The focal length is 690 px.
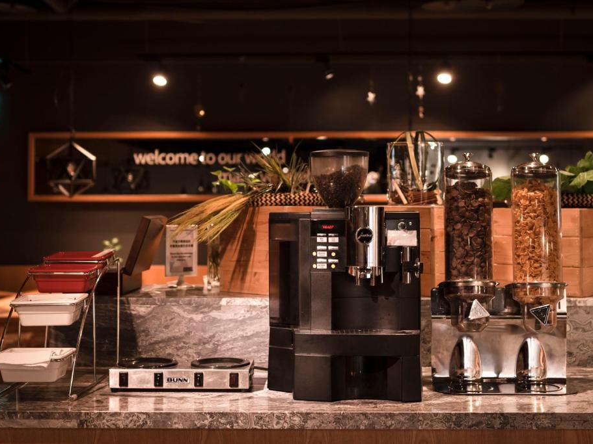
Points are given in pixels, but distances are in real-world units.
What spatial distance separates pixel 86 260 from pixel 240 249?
0.52m

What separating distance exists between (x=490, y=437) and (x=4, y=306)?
12.1 ft

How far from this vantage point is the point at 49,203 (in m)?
6.16

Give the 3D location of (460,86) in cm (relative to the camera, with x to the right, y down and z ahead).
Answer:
(143, -118, 601)

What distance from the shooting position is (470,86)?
19.7ft

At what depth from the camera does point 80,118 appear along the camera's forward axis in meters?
6.15

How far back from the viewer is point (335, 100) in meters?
6.04

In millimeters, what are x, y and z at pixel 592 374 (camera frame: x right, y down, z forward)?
(872, 452, 2029)

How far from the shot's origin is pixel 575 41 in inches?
240

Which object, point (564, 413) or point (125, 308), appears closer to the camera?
point (564, 413)

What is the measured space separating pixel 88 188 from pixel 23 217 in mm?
690

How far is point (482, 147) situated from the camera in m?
5.81

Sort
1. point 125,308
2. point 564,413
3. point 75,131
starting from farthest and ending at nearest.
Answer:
point 75,131 > point 125,308 > point 564,413

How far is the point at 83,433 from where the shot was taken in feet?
5.58

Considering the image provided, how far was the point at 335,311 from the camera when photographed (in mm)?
1808

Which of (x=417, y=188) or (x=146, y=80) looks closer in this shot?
(x=417, y=188)

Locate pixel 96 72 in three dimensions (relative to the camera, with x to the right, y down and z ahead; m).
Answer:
(-1.81, -1.35, 6.21)

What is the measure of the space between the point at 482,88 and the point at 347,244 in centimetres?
464

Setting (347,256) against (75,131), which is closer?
(347,256)

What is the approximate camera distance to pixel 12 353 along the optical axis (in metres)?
1.76

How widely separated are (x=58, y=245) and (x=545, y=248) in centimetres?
512

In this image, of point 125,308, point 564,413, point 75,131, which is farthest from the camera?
point 75,131

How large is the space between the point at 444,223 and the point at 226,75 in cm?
452
